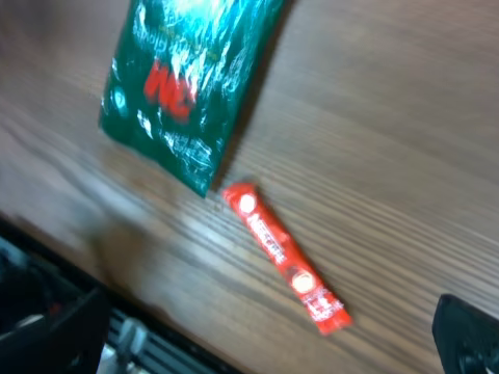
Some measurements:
Which direction and how far sideways to align the fingertips with the green packet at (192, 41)? Round it. Spell it out.
=> Seven centimetres left.
the depth at the green packet? Round it. Spell it out.
=> Twenty-eight centimetres.
